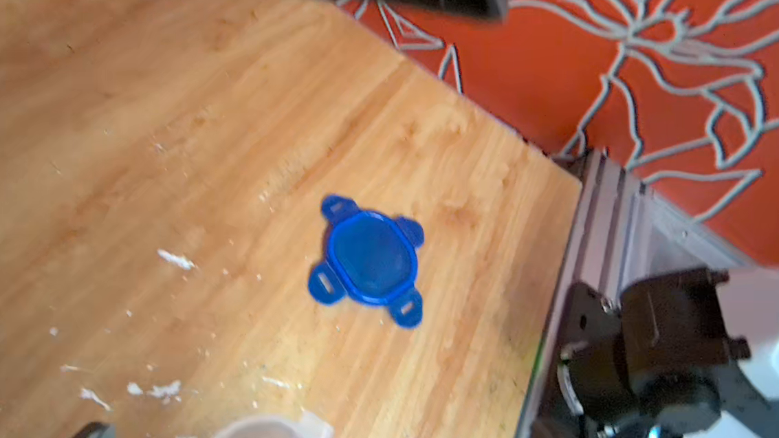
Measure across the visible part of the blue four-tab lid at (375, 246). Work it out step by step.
Actual size ≈ 8.3 cm
Edge pixels: (360, 302), (385, 215)
Size in pixels = √((385 - 360)² + (302 - 215)²) = 91 px
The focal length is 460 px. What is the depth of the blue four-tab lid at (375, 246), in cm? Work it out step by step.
Distance = focal length × actual size / size in pixels = 460 × 8.3 / 91 = 42.0 cm
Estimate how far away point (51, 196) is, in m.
0.36
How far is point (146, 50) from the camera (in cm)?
46.6
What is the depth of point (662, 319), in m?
0.32
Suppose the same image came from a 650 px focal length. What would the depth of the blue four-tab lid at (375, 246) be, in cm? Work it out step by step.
Distance = focal length × actual size / size in pixels = 650 × 8.3 / 91 = 59.3 cm
